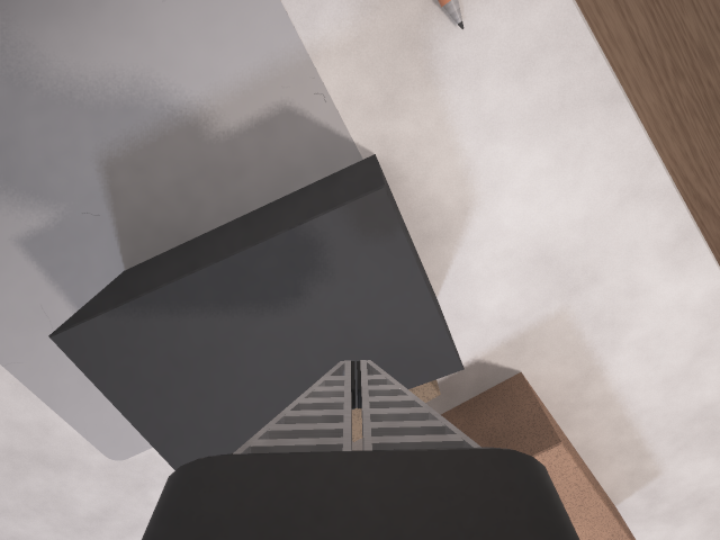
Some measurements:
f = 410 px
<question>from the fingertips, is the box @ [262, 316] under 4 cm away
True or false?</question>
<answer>False.</answer>
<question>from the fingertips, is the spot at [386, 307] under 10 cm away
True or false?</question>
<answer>True.</answer>
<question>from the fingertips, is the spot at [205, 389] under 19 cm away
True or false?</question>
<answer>True.</answer>
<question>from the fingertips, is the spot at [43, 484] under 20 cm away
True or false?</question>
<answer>False.</answer>
